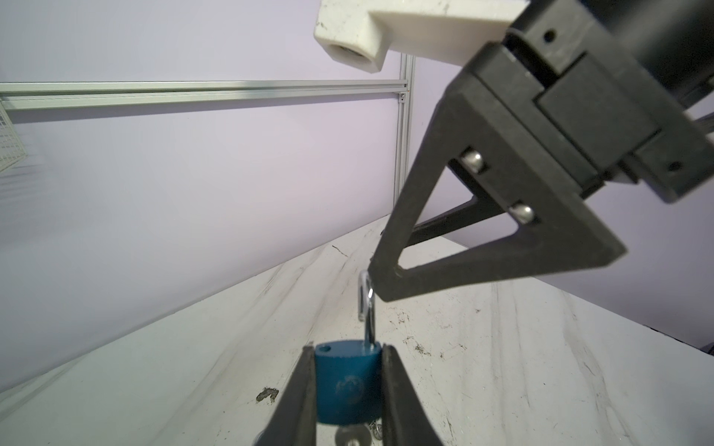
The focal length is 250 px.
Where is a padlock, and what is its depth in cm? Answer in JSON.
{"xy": [348, 361], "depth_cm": 8.7}
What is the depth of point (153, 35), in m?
0.385
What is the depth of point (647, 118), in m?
0.064
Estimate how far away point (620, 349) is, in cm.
42.3
